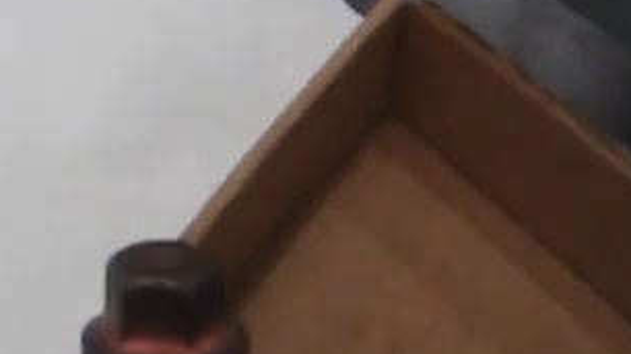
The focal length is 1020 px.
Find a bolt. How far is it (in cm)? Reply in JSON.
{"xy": [161, 297], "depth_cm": 10.8}
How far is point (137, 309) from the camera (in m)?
0.109
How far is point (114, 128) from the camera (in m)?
0.317
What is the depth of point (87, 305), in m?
0.282
